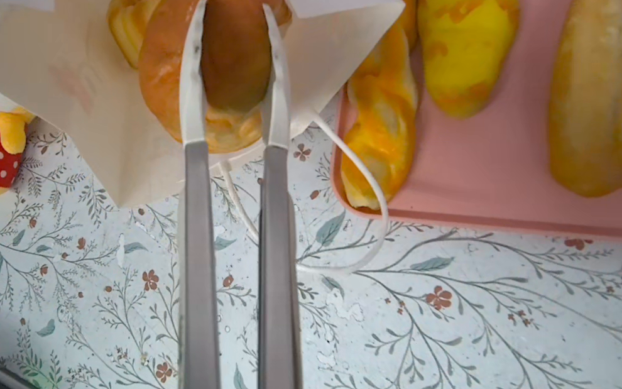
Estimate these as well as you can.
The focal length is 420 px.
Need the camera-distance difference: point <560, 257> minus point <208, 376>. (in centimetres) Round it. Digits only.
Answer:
22
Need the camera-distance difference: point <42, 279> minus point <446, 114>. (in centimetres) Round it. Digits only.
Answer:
10
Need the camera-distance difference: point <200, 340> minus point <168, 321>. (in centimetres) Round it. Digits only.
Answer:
-28
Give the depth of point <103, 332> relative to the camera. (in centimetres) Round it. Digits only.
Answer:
38
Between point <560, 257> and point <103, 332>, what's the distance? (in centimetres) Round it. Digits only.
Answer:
38
